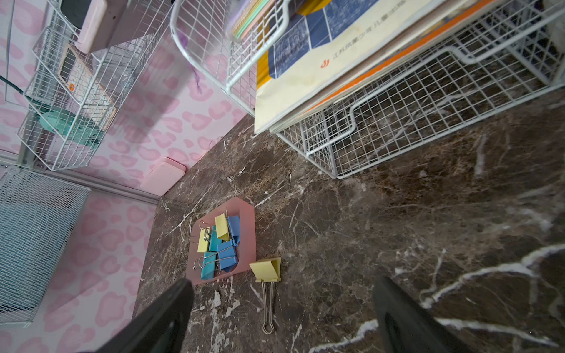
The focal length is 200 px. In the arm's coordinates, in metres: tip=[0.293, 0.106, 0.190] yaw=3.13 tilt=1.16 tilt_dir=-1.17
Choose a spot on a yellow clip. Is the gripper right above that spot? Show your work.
Yellow clip: at (267, 269)
Where the gripper would land: (394, 297)
Offset right in the picture ≈ -0.169 m
Offset up in the picture ≈ 0.037 m
Picture right, in the arm's axes = (cos(yaw), sin(yaw)) = (cos(3.13), sin(3.13)) = (-1.000, 0.012)
Picture up, in the arm's axes = (-sin(yaw), cos(yaw)) = (-0.012, -1.000)
Move = offset right × picture right + offset up × picture up = -0.169 × (-1.000, 0.012) + 0.037 × (-0.012, -1.000) = (0.169, -0.039) m
Target = tip + move = (0.293, 0.106) + (0.169, -0.039) = (0.462, 0.067) m
Length of the move = √(0.169² + (-0.039)²) = 0.173 m
Lined up (within 0.02 m)? 0.173 ≥ 0.02, so no
